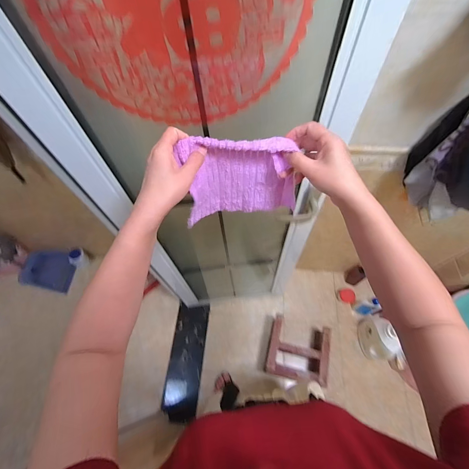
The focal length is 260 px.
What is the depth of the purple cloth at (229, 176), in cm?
41.4
